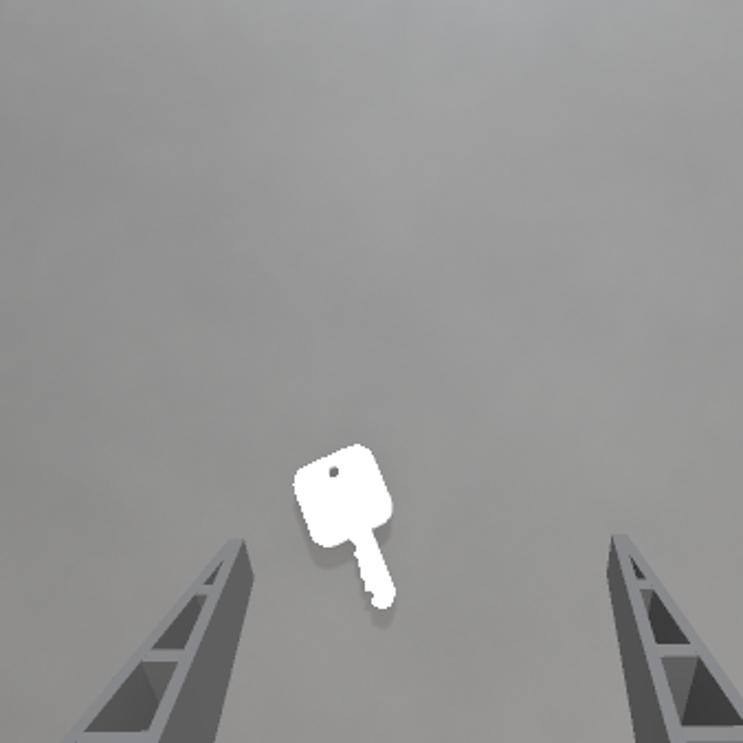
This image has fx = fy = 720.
The key at (350, 511) sits 218 mm from the camera.
The left/right displacement of the key at (350, 511) relative to the tool tip is 27 mm left.
Straight-line range from the fingertips to the spot at (500, 409): 78 mm.
